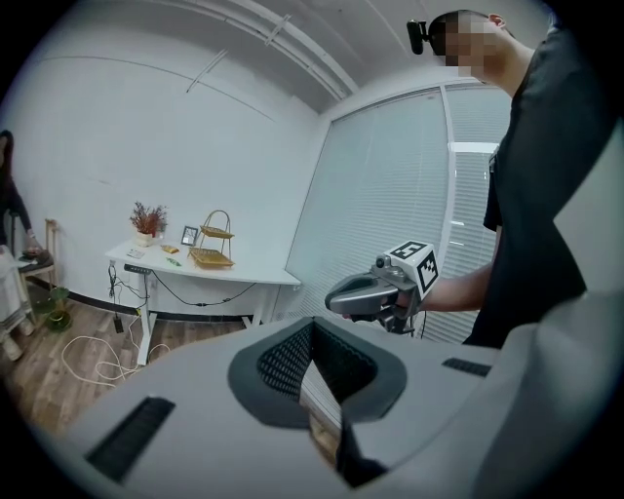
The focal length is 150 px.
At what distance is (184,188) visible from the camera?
917 mm

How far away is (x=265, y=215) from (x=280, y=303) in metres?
0.824

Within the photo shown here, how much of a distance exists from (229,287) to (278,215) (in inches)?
32.13

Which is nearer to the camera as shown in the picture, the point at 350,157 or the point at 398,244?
the point at 398,244

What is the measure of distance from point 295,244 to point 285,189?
542mm

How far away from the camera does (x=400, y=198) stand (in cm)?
71.8

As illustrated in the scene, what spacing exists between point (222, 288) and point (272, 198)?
0.965 m

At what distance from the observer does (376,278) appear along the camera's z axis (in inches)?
9.42

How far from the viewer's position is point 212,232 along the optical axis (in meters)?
0.728

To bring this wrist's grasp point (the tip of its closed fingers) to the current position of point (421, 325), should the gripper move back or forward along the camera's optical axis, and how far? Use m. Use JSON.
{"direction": "forward", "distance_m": 0.403}

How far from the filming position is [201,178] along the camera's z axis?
38.57 inches

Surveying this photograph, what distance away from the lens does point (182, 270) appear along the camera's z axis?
59.1 centimetres

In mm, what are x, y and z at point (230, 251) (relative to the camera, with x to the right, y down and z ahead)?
(-707, 51, 1199)

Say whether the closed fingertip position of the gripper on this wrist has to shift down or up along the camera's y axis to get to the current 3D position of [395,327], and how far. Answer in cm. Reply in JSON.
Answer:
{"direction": "down", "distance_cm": 9.0}

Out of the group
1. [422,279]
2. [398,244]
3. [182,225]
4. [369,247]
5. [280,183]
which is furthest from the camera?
[280,183]

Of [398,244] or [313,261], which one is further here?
[313,261]

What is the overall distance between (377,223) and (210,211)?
4.162 feet

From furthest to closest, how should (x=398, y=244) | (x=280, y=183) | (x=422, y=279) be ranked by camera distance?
1. (x=280, y=183)
2. (x=398, y=244)
3. (x=422, y=279)

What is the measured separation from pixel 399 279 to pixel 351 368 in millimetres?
185

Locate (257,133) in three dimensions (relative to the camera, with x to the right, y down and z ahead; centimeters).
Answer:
(-50.6, -107.9, 115.1)

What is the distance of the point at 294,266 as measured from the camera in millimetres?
1249

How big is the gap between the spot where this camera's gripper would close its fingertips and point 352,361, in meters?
0.051

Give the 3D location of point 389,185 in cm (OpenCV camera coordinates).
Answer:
(46.3, -35.8, 77.4)

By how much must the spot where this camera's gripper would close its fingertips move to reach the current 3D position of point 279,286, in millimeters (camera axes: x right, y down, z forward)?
(-311, 328, 1247)

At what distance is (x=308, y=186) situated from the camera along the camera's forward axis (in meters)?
1.321

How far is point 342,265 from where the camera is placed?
2.990ft
